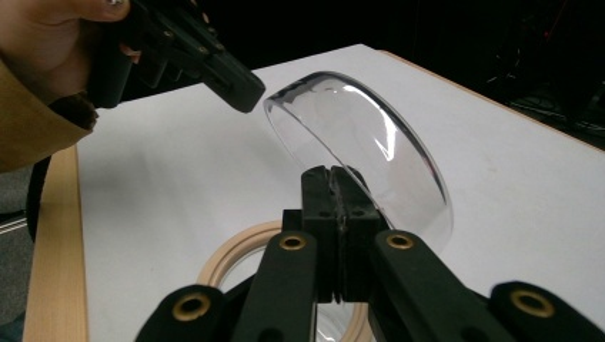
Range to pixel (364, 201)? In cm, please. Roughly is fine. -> Roughly 9 cm.
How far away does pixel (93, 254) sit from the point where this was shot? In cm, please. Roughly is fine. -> Close to 26 cm.
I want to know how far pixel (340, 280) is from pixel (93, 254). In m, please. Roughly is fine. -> Straight line: 0.26 m.
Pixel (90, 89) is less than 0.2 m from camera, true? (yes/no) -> no
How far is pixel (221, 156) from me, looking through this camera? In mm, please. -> It's about 352 mm away.
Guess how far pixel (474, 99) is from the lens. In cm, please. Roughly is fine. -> I'd estimate 43 cm.
